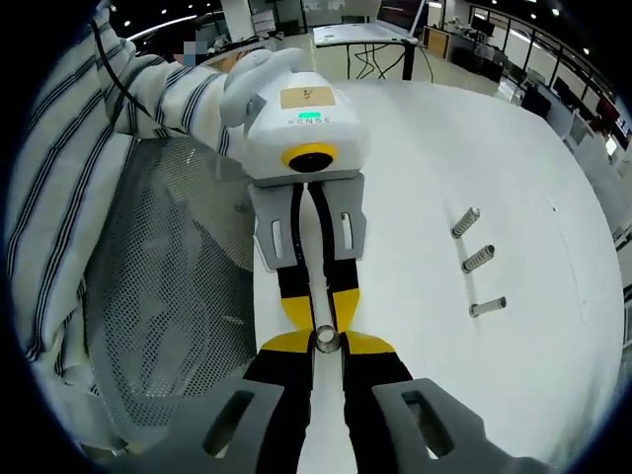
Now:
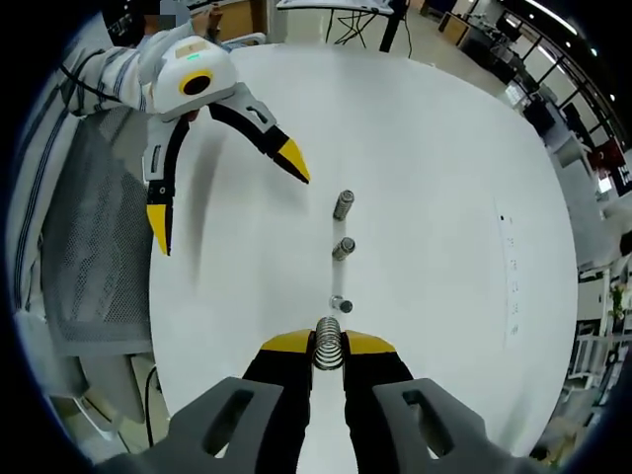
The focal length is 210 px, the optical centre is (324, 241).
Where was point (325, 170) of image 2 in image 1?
[430, 195]
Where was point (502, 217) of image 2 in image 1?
[554, 209]
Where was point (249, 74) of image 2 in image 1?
hidden
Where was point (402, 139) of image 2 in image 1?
[471, 159]
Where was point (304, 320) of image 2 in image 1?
[453, 334]
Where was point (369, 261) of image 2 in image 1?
[487, 267]
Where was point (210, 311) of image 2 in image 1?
hidden
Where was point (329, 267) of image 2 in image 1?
[462, 280]
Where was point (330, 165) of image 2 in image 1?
[432, 190]
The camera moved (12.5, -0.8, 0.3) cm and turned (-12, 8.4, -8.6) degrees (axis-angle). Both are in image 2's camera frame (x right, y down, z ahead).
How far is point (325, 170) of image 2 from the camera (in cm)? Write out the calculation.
Match in image 1: (430, 195)
Lens distortion: too large to triangulate
Depth ~ 26.9 cm
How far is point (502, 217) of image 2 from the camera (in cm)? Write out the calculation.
Match in image 1: (554, 209)
Lens distortion: too large to triangulate
Depth ~ 29.2 cm
